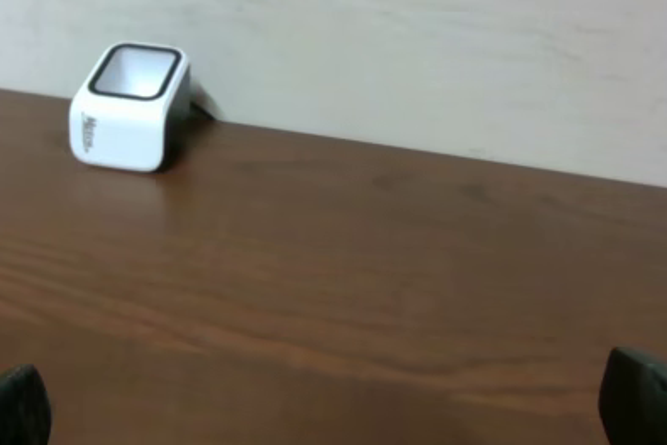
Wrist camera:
How far do the arm's fingertips sit from the scanner (m)? Number only. Answer: 0.431
